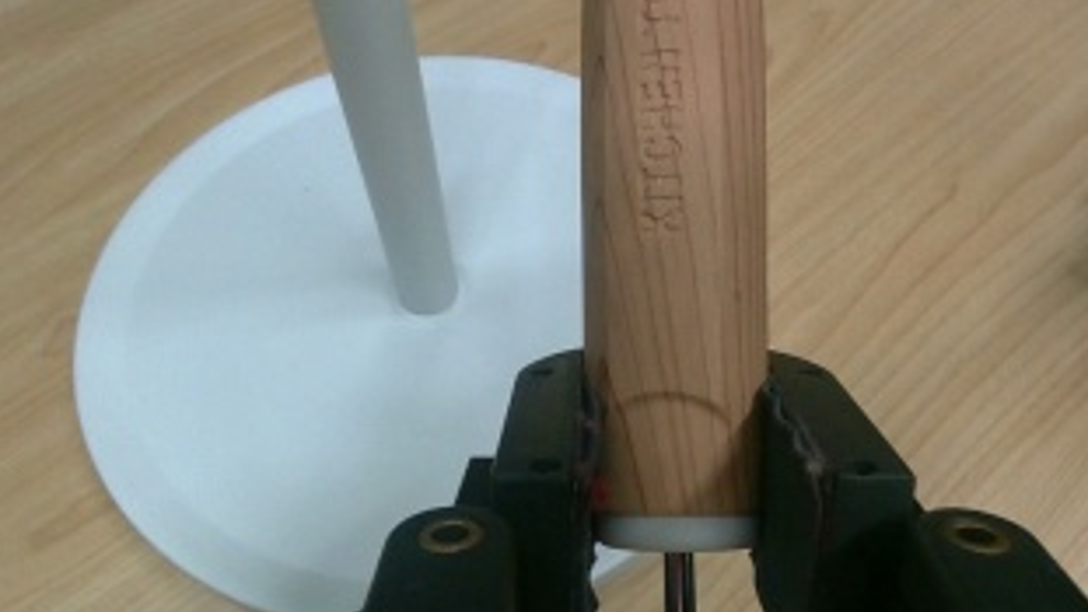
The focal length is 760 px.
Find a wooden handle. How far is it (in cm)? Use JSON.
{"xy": [673, 22], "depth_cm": 9.4}
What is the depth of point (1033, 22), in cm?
32.5
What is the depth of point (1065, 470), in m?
0.231
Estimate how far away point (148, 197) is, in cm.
24.9
